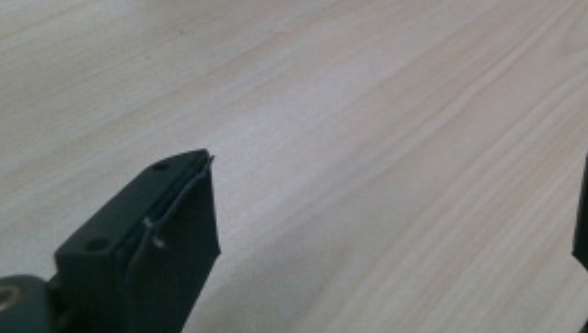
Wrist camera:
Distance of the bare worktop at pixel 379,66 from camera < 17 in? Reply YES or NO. YES
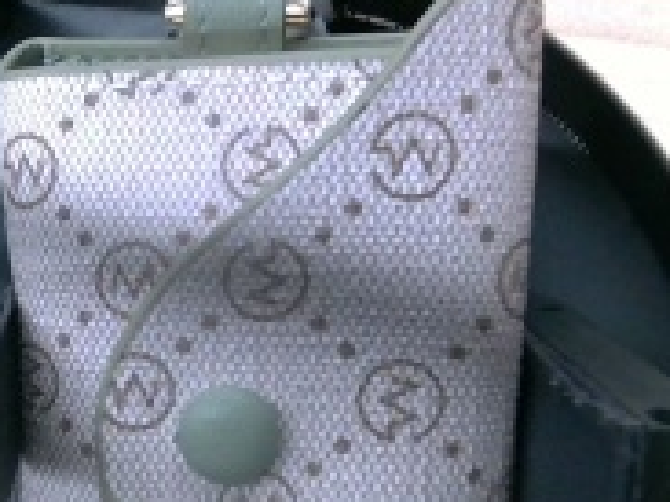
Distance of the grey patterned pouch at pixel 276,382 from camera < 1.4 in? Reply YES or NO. NO
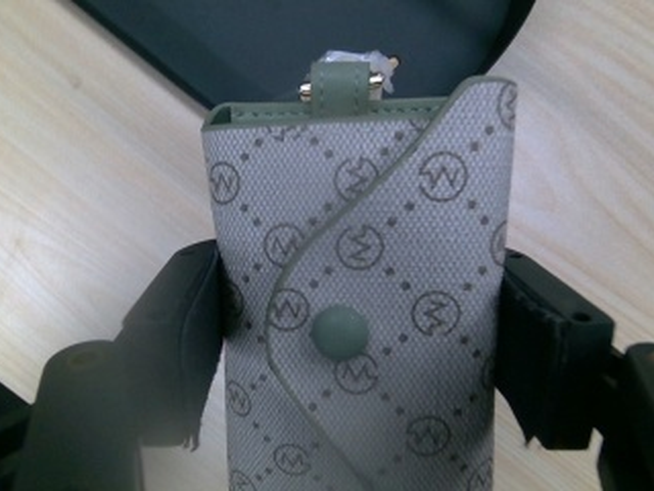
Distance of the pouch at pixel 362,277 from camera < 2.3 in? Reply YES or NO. NO
